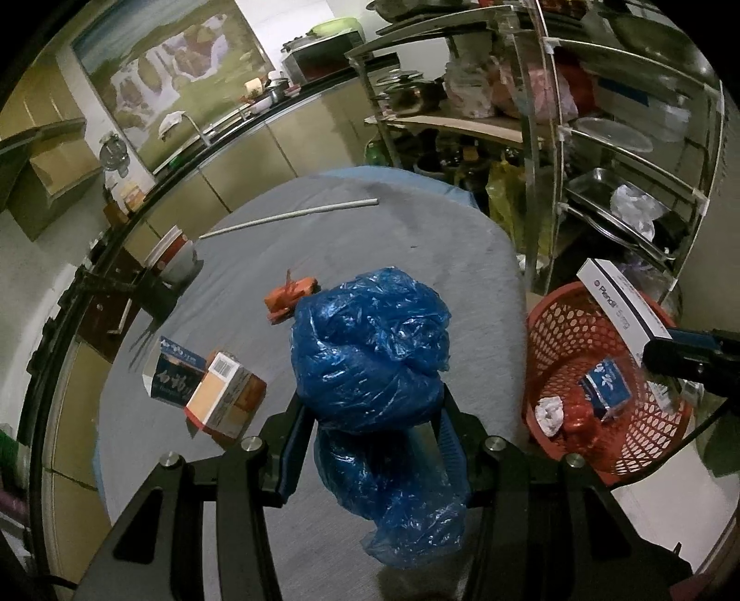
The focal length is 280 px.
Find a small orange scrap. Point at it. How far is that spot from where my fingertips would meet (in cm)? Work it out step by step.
Where the fingertips would meet: at (368, 391), depth ≈ 13.1 cm
Small orange scrap: at (281, 301), depth ≈ 33.2 cm
Ahead = object depth − fingertip depth = 33.2 − 13.1 = 20.1 cm
Right of the fingertips ≈ -10.6 cm
Down from the fingertips ≈ -5.4 cm
Total distance = √(ahead² + right² + down²) = √(20.1² + (-10.6)² + (-5.4)²) = 23.4 cm
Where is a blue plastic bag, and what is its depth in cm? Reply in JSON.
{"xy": [371, 341], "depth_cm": 9.3}
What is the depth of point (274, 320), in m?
0.349
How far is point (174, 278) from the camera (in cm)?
50.6
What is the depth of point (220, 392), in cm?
24.8
